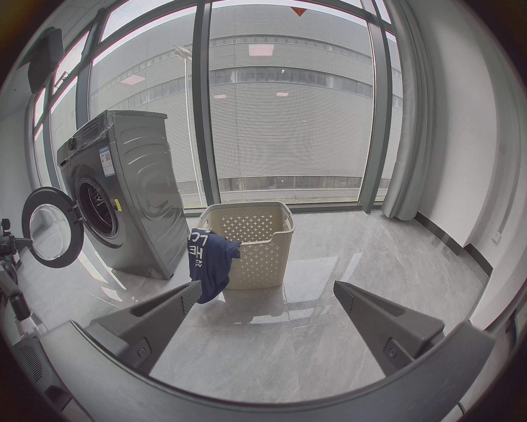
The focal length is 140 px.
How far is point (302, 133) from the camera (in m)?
1.075
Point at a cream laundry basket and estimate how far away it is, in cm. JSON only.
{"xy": [264, 231], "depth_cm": 76.4}
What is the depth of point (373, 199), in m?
1.211
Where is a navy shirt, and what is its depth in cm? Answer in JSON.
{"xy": [208, 261], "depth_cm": 45.0}
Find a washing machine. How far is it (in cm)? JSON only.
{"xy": [143, 192], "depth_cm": 50.6}
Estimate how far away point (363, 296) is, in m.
0.068
